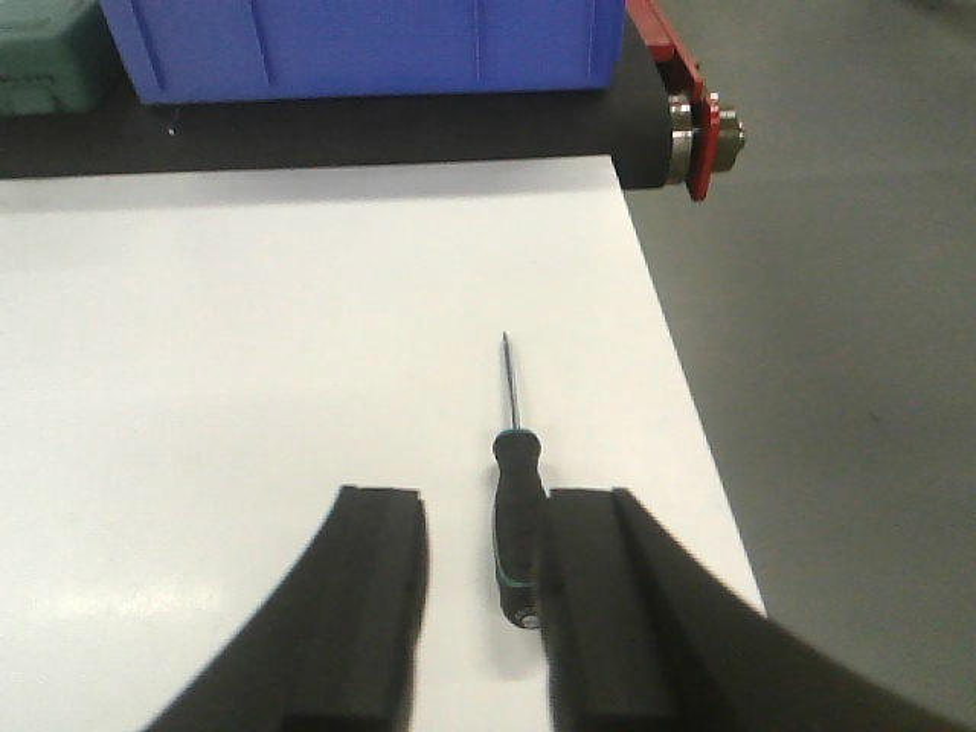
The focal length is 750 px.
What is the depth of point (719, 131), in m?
0.69
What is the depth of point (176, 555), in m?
0.38
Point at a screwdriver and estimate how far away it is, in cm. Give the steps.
Pixel: (520, 496)
Edges: (499, 481), (540, 481)
Size in the image = 540 − 499 = 41 px
Actual size ≈ 2.1 cm
Distance = focal length × actual size / size in the image = 750 × 2.1 / 41 = 38.4 cm
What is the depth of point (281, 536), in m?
0.38
